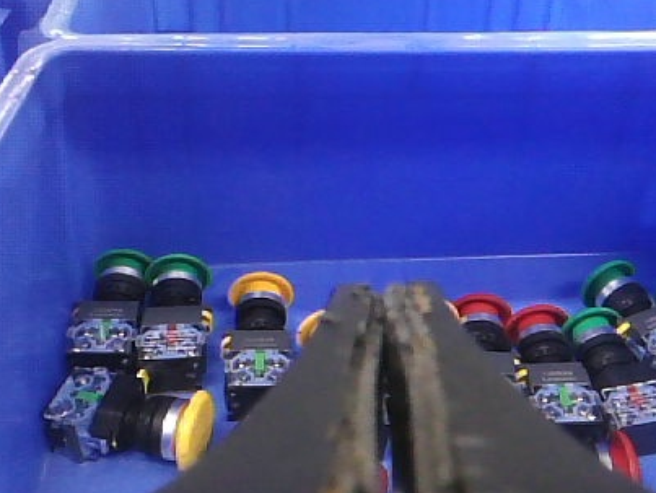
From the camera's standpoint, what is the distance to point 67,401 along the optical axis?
416 millimetres

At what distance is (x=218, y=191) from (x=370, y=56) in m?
0.13

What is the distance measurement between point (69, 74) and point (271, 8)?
362 millimetres

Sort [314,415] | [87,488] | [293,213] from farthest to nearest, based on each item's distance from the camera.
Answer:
[293,213] → [87,488] → [314,415]

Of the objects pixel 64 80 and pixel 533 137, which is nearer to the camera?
pixel 64 80

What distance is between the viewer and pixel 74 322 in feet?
1.49

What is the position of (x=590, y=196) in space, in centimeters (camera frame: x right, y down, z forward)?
(17.4, -3.3, 52.2)

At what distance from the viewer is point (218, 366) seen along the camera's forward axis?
0.47 meters

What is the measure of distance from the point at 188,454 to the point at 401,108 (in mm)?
222

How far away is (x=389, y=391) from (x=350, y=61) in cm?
34.8

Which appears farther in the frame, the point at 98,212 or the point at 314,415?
the point at 98,212

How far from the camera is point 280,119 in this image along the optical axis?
1.536 ft

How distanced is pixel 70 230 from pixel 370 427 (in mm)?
403

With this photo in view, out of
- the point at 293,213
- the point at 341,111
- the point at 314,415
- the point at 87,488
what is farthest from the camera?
the point at 293,213

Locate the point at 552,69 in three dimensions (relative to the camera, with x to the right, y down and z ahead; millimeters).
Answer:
(134, -106, 463)

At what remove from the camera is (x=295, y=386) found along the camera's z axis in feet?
0.32

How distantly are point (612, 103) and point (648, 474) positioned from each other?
0.21 metres

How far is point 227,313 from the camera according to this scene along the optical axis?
1.632 feet

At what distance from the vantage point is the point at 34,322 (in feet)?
1.33

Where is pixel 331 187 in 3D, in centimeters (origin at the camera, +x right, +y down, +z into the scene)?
(0.2, -3.7, 50.5)

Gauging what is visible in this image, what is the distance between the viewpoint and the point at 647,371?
43.7 centimetres

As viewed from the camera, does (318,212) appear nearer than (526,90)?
No

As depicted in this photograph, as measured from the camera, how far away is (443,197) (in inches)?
20.35
